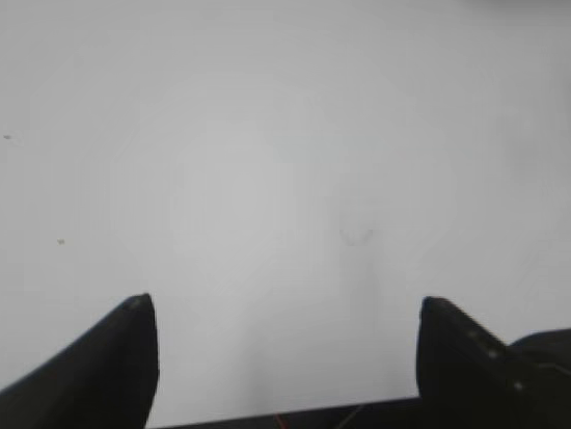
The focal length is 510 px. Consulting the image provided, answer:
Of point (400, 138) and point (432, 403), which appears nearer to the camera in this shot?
point (432, 403)

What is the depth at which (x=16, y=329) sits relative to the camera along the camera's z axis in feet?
0.999

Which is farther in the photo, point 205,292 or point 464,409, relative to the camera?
point 205,292

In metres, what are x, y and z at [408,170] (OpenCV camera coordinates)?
(0.079, -0.028, 0.327)

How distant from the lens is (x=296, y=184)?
0.325 metres

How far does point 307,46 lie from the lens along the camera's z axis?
0.353 metres

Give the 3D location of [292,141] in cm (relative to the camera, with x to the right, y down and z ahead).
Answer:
(0.4, -4.8, 33.4)

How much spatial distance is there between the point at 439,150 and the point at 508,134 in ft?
0.148

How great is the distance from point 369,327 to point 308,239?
63 mm

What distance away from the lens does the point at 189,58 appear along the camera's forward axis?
0.352m

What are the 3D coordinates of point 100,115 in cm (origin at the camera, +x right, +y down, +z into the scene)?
(-12.5, -6.7, 34.1)

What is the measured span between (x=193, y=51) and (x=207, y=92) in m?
0.034

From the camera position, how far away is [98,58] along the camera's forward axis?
35.3cm

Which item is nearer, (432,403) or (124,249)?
(432,403)

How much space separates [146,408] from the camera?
11.4 cm

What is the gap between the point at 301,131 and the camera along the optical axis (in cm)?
33.6

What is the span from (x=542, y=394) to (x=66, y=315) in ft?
0.937

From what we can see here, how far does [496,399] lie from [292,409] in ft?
0.739

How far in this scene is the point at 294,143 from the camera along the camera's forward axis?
334 mm

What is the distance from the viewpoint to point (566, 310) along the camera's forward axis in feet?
0.991

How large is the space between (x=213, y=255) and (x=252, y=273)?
0.027 meters
